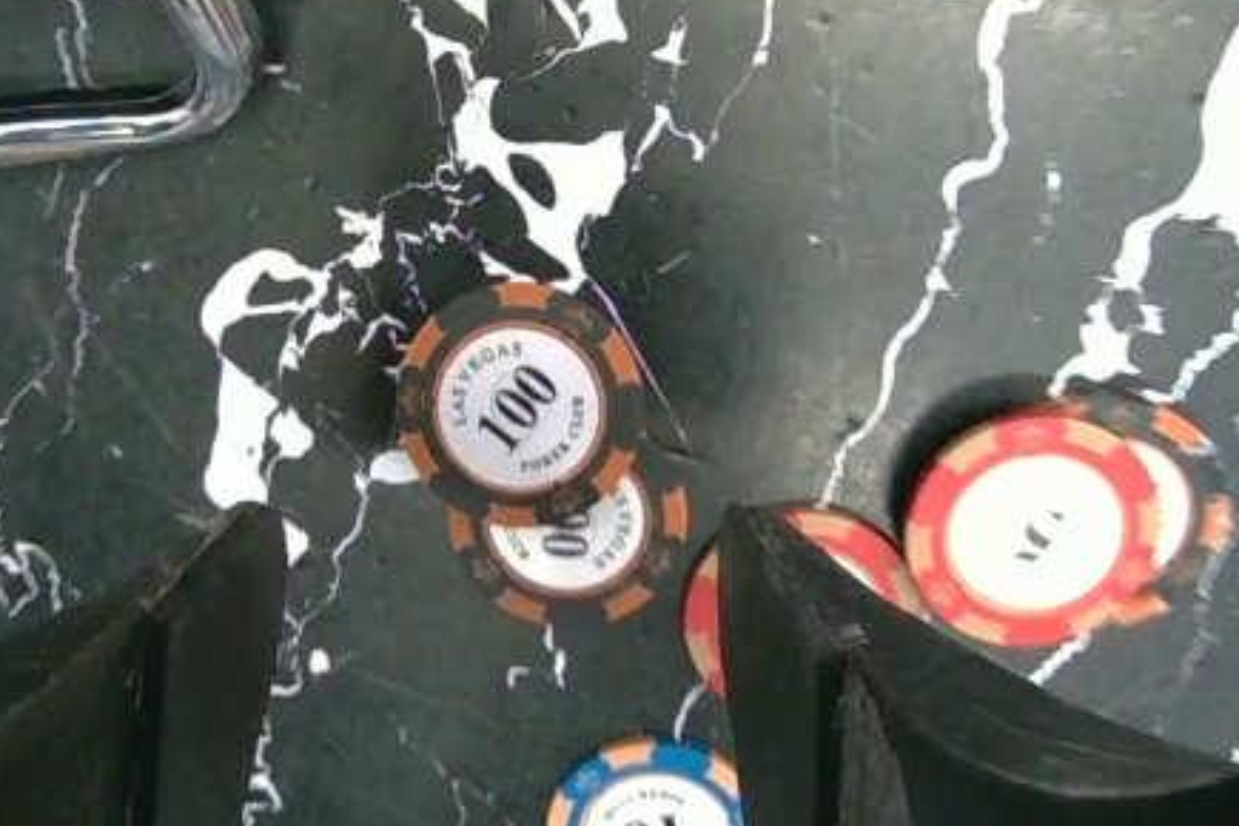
Operator: how wide would u say the red chip at column 1038, row 522 is
Use cm. Tell me briefly.
Robot: Width-wise, the red chip at column 1038, row 522 comes in at 3.9 cm.
Operator: how far away is the red chip at column 1038, row 522 from the camera in this shot
Use cm. Tell me briefly.
Robot: The red chip at column 1038, row 522 has a depth from the camera of 19.3 cm.
